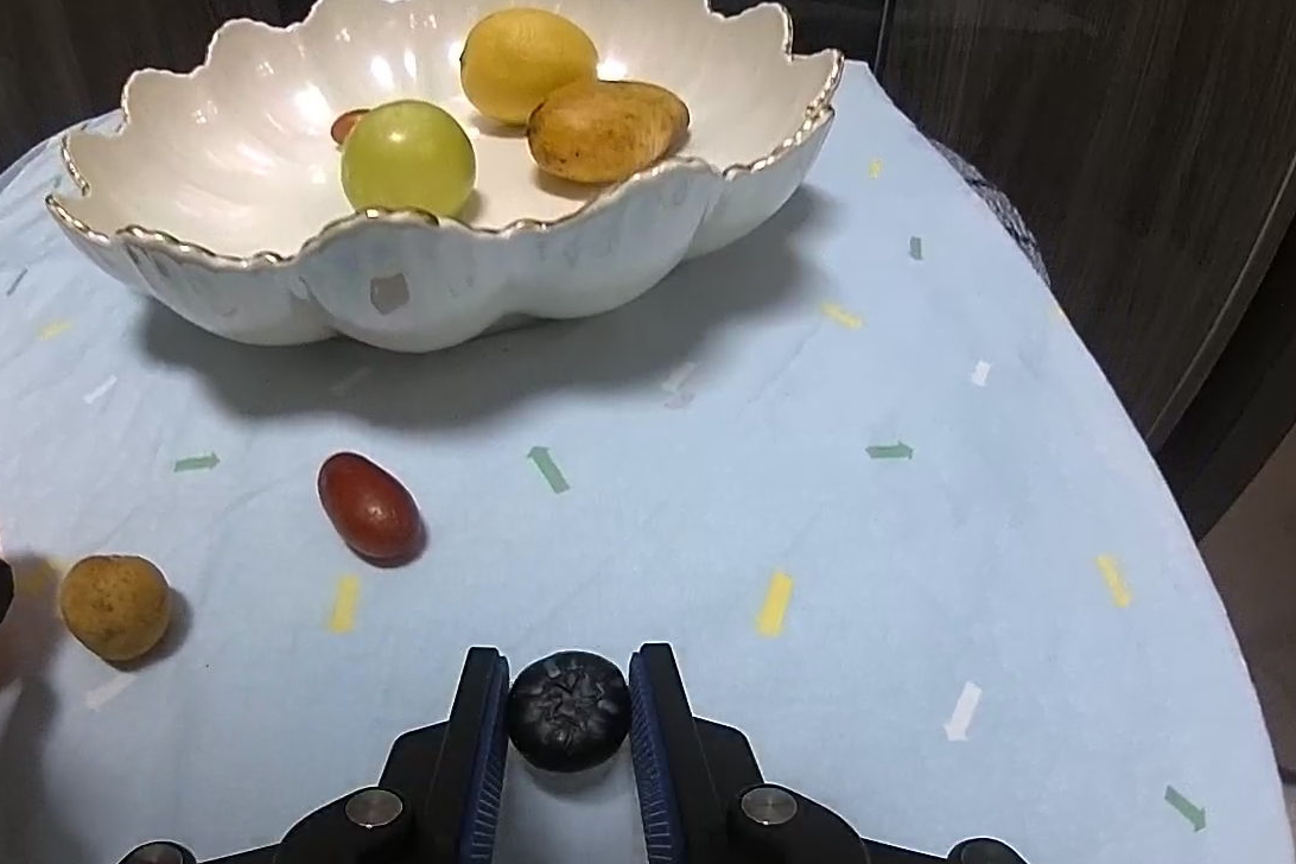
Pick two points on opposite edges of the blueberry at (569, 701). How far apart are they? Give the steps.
Actual size ≈ 2.1 cm
Edges: (569, 650), (569, 772)
Size in pixels = 772 − 650 = 122 px
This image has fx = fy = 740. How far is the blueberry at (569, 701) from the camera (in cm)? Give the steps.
Depth = focal length × actual size / size in pixels = 740 × 2.1 / 122 = 12.7 cm
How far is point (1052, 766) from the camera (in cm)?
12.3
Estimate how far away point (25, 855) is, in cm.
11.5
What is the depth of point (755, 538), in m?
0.167
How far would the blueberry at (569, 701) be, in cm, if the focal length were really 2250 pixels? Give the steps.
Depth = focal length × actual size / size in pixels = 2250 × 2.1 / 122 = 38.7 cm
